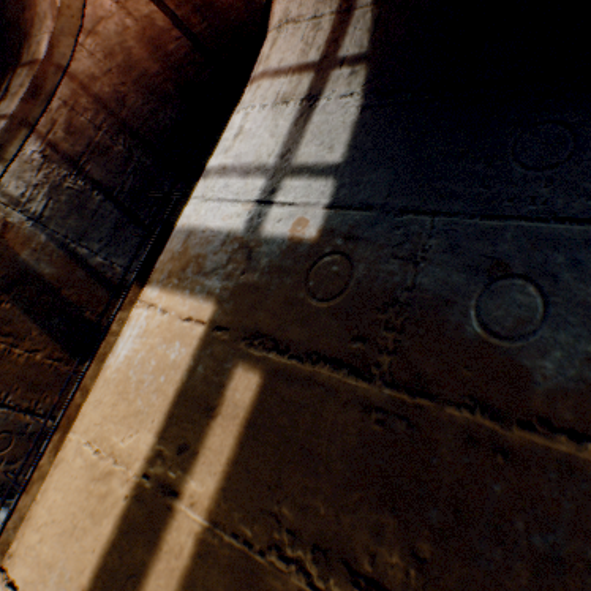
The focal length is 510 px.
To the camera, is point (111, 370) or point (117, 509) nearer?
point (117, 509)

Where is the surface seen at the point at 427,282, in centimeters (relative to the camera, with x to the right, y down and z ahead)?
(24, -3, 93)

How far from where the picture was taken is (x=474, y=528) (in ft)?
2.44

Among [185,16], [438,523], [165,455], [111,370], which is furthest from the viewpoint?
[185,16]

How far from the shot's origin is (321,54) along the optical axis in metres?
1.40

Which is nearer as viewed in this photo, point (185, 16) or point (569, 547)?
point (569, 547)

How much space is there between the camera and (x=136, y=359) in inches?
51.6

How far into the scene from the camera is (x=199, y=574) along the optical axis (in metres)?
0.97

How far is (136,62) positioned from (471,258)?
9.32 ft

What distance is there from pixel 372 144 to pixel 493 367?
1.94 ft

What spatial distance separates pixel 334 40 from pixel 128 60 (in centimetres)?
208

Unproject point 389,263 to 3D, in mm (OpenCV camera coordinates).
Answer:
(187, -69, 990)

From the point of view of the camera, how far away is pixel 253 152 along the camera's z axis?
1.39 metres

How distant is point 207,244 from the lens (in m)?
1.34

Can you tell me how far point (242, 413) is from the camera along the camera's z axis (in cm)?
105

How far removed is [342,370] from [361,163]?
482mm

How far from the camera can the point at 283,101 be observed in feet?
4.64

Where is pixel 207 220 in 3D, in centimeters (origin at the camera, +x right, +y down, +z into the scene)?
(-24, -21, 138)

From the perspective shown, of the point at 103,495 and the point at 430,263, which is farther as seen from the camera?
the point at 103,495

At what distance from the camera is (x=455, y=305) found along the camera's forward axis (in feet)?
2.88

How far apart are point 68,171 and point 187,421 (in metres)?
2.41

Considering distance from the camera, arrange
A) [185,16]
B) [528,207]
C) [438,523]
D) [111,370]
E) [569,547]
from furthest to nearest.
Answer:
[185,16], [111,370], [528,207], [438,523], [569,547]

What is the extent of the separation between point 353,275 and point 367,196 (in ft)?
0.63
